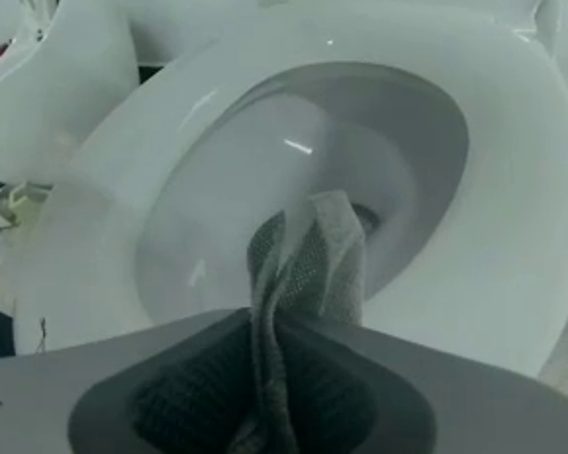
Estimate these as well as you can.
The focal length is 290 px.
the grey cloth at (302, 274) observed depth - 11.4 centimeters.
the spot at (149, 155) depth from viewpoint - 22.8 centimeters.
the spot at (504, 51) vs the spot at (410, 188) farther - The spot at (410, 188).
